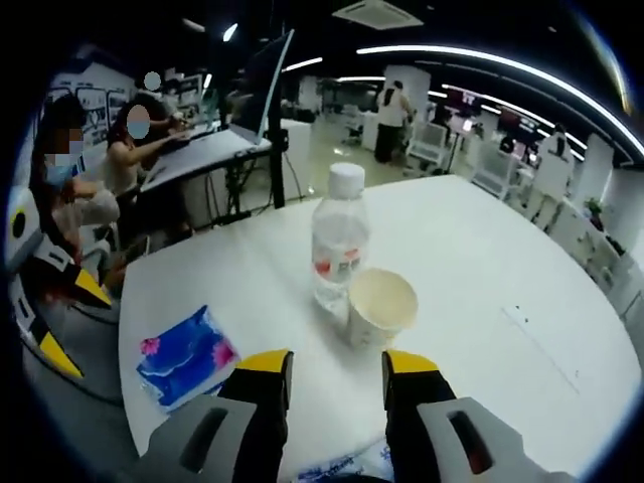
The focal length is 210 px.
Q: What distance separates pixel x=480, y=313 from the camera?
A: 27.1 centimetres
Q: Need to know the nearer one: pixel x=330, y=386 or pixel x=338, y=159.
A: pixel x=330, y=386
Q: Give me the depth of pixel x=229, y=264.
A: 32.3 centimetres
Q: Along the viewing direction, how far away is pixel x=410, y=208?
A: 50.4 centimetres
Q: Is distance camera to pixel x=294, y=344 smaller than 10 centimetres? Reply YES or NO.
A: NO
